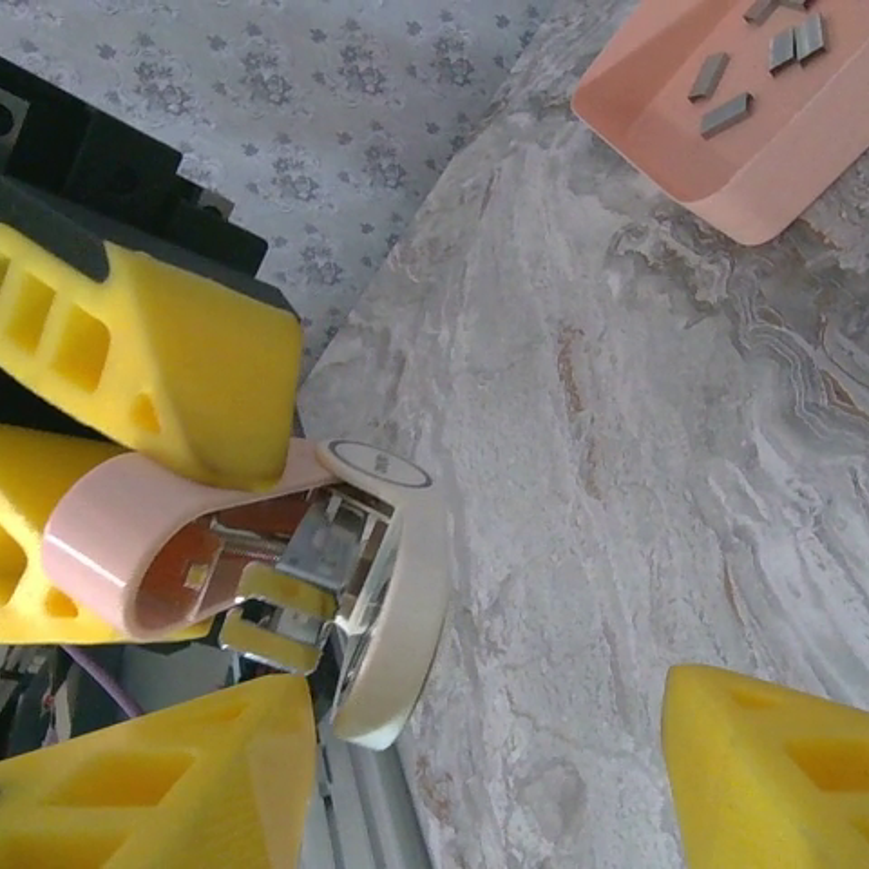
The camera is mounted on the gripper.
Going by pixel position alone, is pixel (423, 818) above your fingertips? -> No.
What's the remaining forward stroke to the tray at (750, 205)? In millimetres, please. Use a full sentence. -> The approach depth from the fingertips to the tray at (750, 205) is about 231 mm.
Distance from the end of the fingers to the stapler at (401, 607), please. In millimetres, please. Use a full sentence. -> The distance from the fingertips to the stapler at (401, 607) is 24 mm.
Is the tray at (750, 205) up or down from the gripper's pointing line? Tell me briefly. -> The gripper should go up.
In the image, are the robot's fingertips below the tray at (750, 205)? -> Yes.
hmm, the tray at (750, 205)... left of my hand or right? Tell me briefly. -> Measured against the claw, the tray at (750, 205) lies right.
